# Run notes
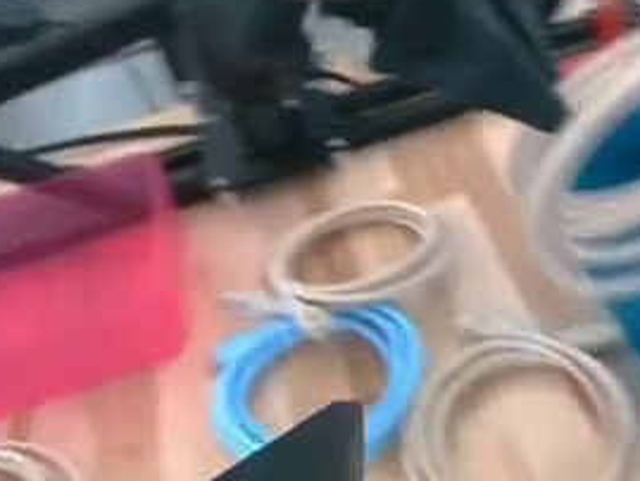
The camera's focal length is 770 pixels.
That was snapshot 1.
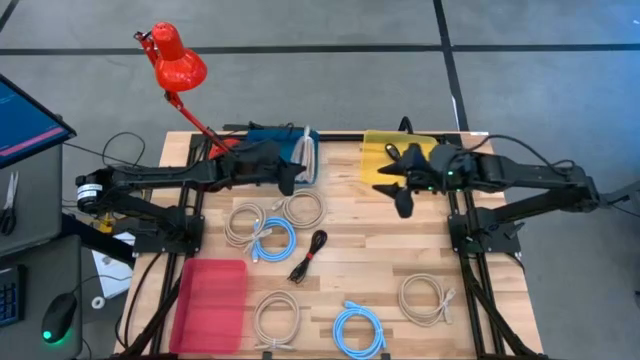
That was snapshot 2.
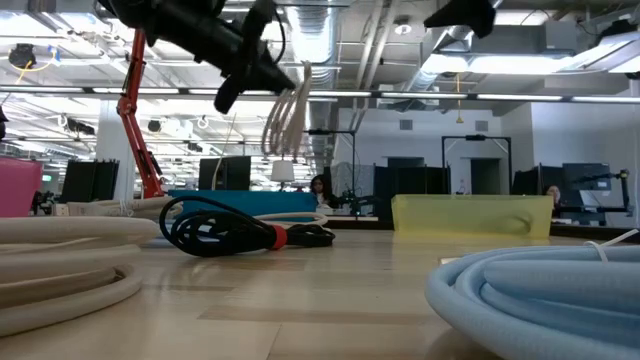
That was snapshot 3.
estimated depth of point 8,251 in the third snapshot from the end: 721 mm
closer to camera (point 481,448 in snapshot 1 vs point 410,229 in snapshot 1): point 481,448 in snapshot 1
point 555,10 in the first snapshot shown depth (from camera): 385 mm
